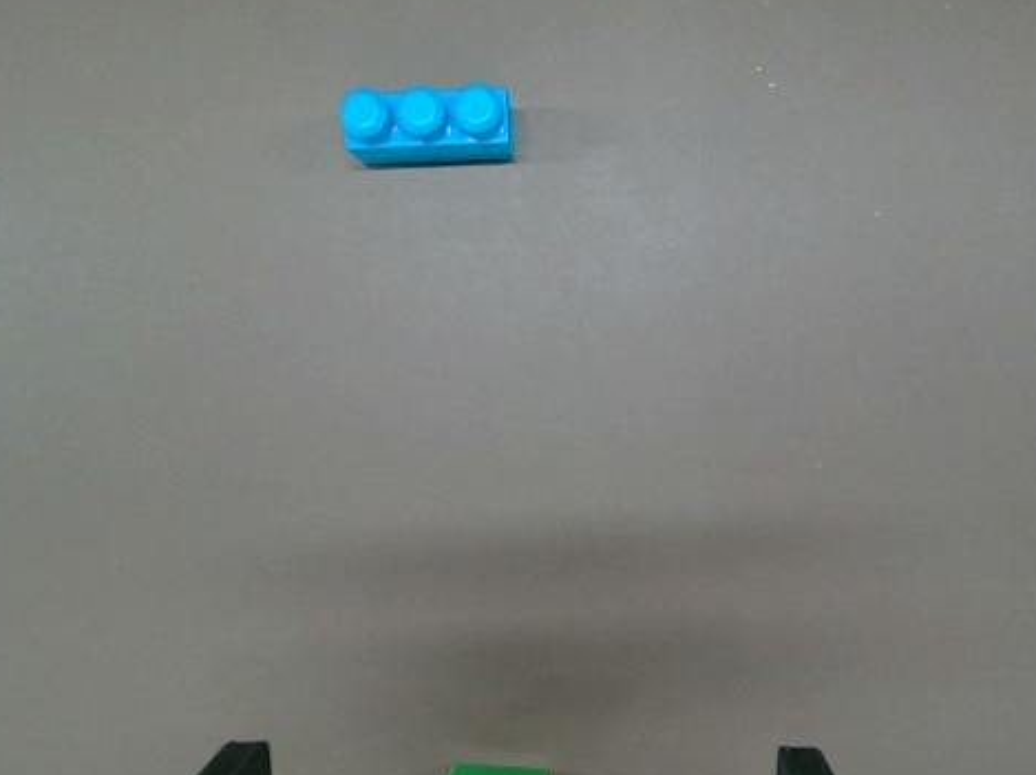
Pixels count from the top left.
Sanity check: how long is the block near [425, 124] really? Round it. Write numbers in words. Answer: ten centimetres
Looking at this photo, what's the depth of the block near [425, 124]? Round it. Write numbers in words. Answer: forty-eight centimetres
